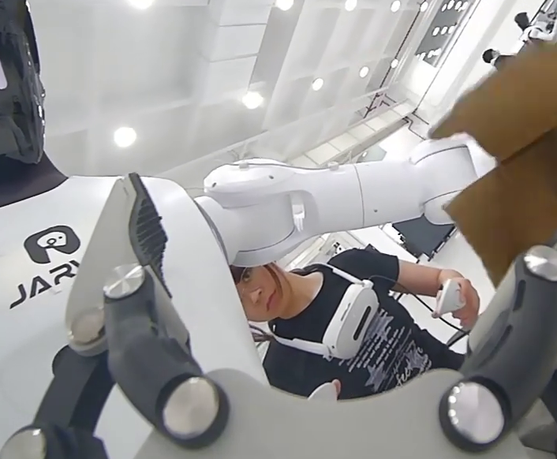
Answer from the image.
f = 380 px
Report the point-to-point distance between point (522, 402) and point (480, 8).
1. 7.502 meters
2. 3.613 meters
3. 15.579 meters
1

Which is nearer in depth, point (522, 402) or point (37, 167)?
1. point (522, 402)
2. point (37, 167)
1

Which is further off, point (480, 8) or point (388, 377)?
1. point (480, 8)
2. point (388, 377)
1

